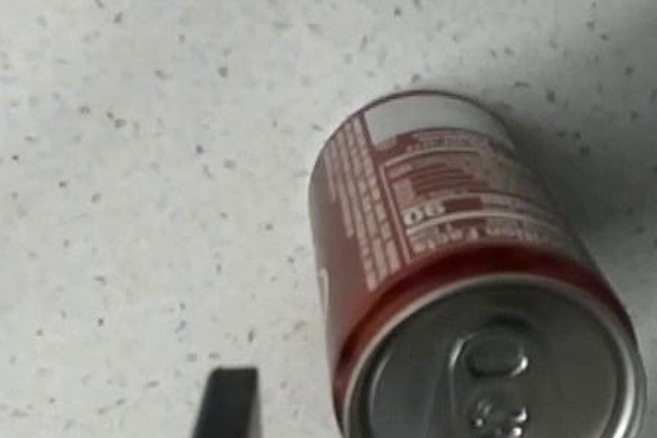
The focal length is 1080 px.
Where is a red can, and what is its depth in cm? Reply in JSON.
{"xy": [479, 329], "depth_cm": 18.4}
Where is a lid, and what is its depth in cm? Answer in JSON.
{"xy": [492, 410], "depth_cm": 19.0}
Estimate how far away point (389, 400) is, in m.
0.19
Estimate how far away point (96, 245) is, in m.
0.28
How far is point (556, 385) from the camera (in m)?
0.19
